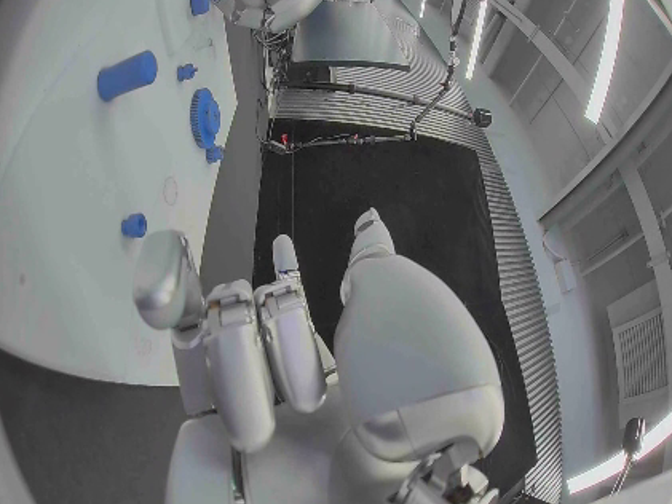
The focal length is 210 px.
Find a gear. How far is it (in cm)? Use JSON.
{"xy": [203, 117], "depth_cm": 20.3}
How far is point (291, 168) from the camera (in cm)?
100.7
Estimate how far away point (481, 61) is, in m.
2.423
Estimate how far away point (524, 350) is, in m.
1.031
